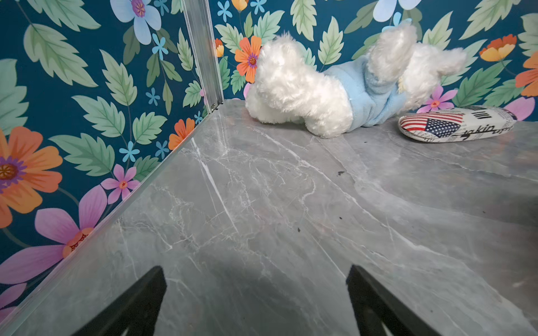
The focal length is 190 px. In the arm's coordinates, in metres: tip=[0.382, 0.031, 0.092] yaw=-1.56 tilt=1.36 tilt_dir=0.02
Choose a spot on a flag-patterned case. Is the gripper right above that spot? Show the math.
Flag-patterned case: pixel (454, 123)
Where the gripper would land: (266, 324)
Gap right in the image ~ 0.269 m
Gap up in the image ~ 0.198 m
Image right, in the arm's axes = (cos(yaw), sin(yaw)) = (cos(-1.56), sin(-1.56)) = (0.011, -1.000)
Image up, in the arm's axes = (-sin(yaw), cos(yaw)) = (1.000, 0.011)
Move = gap right * image right + gap up * image up = 0.269 * (0.011, -1.000) + 0.198 * (1.000, 0.011) = (0.201, -0.267) m
Target = tip + move = (0.382, 0.031) + (0.201, -0.267) = (0.583, -0.236) m
Length of the move = sqrt(0.201**2 + (-0.267)**2) = 0.334 m
Lined up (within 0.02 m)? 0.334 >= 0.02, so no
